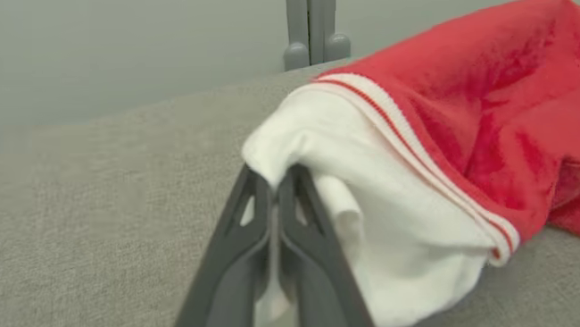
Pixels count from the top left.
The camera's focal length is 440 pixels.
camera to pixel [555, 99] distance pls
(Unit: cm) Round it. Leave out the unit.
22

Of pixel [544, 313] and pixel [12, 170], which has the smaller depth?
pixel [544, 313]

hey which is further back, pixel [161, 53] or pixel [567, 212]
pixel [161, 53]

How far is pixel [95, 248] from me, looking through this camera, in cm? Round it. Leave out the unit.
22

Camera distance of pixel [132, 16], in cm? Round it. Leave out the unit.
56

